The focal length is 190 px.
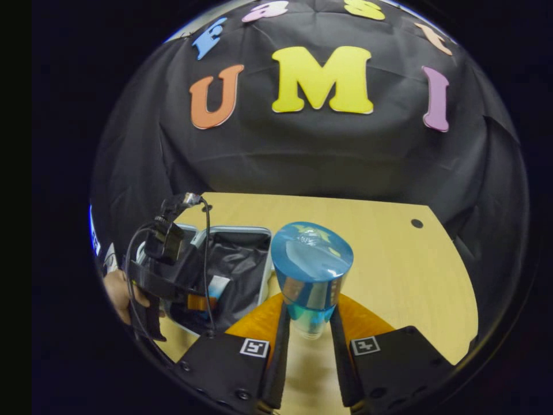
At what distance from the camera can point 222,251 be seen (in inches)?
18.71

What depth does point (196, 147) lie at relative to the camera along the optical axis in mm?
814

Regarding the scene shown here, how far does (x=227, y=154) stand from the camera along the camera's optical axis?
0.767 meters

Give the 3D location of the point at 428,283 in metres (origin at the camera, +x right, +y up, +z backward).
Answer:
(0.364, -0.220, -0.289)

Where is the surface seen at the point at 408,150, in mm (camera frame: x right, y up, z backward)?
(466, 246, -497)

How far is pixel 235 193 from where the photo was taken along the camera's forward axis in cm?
80.6

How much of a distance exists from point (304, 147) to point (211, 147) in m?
0.453

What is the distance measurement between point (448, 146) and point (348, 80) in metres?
0.491

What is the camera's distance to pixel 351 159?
0.589 metres

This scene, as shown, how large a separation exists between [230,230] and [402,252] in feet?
1.589

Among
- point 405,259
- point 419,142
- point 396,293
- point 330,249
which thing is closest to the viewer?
point 330,249

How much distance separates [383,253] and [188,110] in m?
1.057

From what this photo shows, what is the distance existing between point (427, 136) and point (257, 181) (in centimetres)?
73.6

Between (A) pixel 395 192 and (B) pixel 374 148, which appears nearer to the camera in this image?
(B) pixel 374 148

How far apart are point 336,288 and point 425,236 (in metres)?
0.577

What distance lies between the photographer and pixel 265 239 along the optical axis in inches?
18.10

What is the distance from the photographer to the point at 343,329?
7.9cm

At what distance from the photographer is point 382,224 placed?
0.515 m

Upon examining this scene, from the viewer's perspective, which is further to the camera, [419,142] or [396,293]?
[419,142]

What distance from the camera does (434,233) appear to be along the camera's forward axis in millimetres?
431

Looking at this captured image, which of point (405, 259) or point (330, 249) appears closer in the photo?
point (330, 249)

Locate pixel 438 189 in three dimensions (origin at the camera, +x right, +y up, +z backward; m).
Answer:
(0.687, 0.096, -0.543)

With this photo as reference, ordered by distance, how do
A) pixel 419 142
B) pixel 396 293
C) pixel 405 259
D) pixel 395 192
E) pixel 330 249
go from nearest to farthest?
pixel 330 249
pixel 396 293
pixel 405 259
pixel 419 142
pixel 395 192
